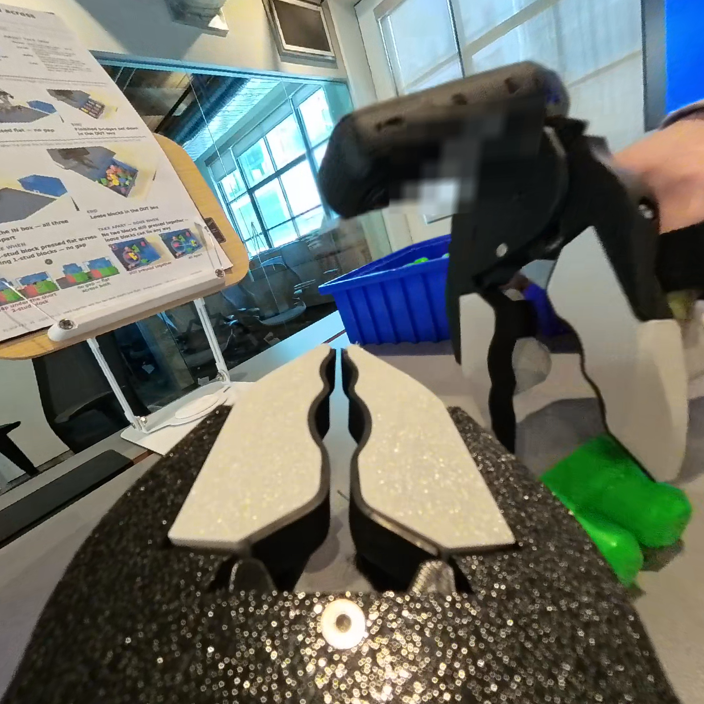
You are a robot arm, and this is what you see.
Of the point at [332, 80] and the blue bin at [388, 302], the camera is closer to the blue bin at [388, 302].
Checking the point at [700, 452] against the wooden stand at [198, 191], the one with less depth is the point at [700, 452].
In camera coordinates, the point at [664, 195] has a depth of 161 mm.
In camera coordinates, the point at [60, 45] has a depth of 498 mm.
From the viewpoint of this photo, the point at [563, 2] is 3161 mm away.
The difference in camera distance, the point at [477, 34] minus the point at [517, 477], is 3488 mm.
